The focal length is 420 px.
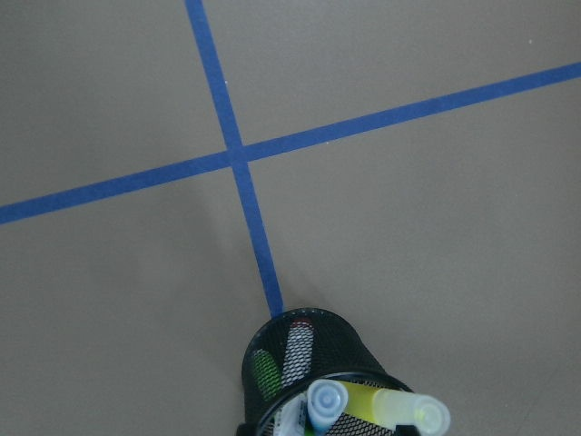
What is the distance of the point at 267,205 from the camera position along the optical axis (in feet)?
0.87

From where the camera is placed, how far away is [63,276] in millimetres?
251

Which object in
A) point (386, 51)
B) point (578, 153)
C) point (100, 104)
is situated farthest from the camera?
point (578, 153)

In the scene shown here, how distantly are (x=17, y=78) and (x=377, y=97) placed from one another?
212 mm

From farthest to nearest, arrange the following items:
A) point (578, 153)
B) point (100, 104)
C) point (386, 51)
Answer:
1. point (578, 153)
2. point (386, 51)
3. point (100, 104)

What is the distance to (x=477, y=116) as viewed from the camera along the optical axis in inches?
10.92

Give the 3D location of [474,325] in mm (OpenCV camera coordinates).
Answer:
(128, 76, 292)

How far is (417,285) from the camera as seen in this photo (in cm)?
28.3

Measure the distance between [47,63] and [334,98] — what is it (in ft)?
0.55

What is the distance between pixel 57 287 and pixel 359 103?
8.52 inches

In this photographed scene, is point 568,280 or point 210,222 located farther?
point 568,280

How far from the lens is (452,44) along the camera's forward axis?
0.27m

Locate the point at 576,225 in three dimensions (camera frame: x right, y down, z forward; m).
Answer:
(0.203, 0.007, 0.295)

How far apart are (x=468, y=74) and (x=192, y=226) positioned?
203mm

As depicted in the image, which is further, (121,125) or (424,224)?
(424,224)

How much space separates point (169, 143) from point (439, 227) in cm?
18.3

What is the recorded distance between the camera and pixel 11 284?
24.7 cm

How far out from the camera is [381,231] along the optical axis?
27.6 cm

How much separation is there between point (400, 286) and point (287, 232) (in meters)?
0.09

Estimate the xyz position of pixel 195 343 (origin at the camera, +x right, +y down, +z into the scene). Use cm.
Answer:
(-6.0, 8.1, 26.5)

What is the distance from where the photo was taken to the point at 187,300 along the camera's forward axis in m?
0.26

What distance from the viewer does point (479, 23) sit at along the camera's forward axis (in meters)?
0.27

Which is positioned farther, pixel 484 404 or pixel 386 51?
pixel 484 404
